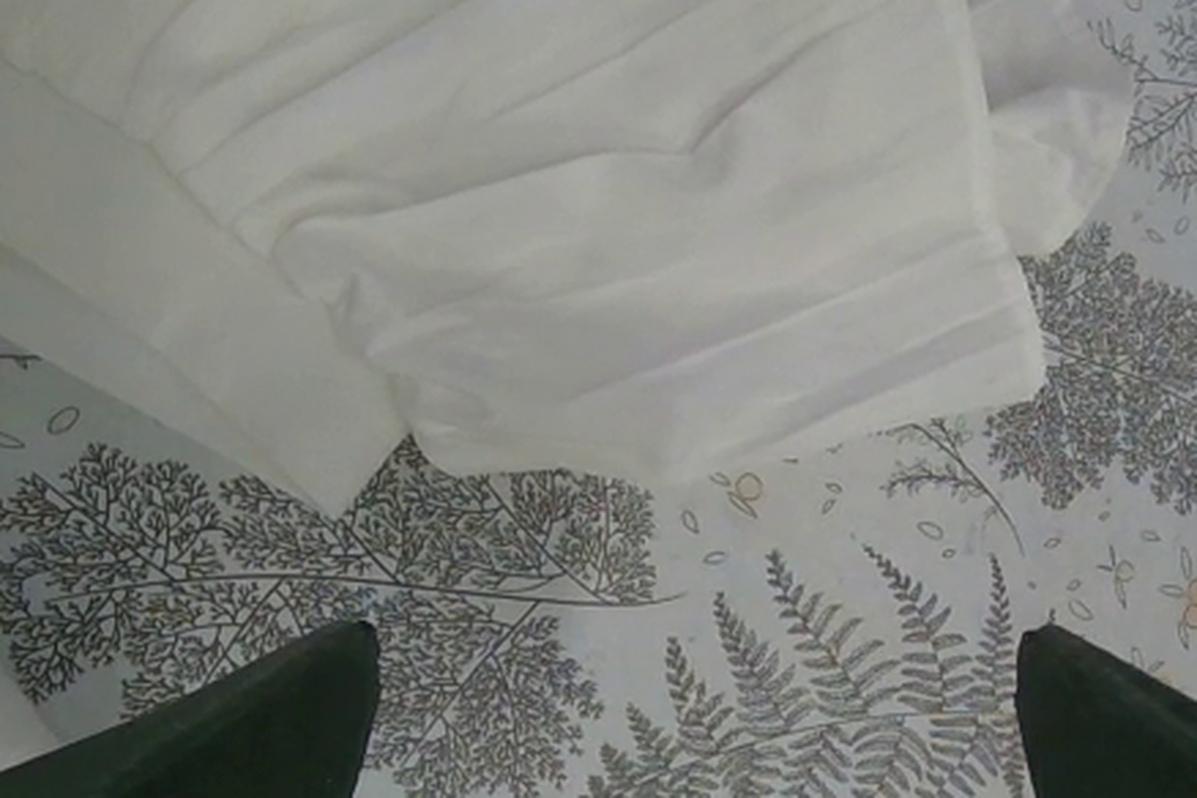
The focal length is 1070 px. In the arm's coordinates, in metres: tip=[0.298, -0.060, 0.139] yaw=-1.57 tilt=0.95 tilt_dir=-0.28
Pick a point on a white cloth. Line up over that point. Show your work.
White cloth: pixel (640, 157)
Where the gripper would land: (517, 588)
Error right in the image ≈ 0.022 m
Error up in the image ≈ 0.102 m
Image right, in the arm's axes = (cos(yaw), sin(yaw)) = (cos(-1.57), sin(-1.57)) = (0.001, -1.000)
Image up, in the arm's axes = (-sin(yaw), cos(yaw)) = (1.000, 0.001)
Move = error right · image right + error up · image up = 0.022 · (0.001, -1.000) + 0.102 · (1.000, 0.001) = (0.102, -0.022) m
New position = tip + move = (0.298, -0.060) + (0.102, -0.022) = (0.400, -0.082) m
Distance to move = √(0.102² + (-0.022)²) = 0.104 m
Already lined up (within 0.02 m)? 0.104 ≥ 0.02, so no
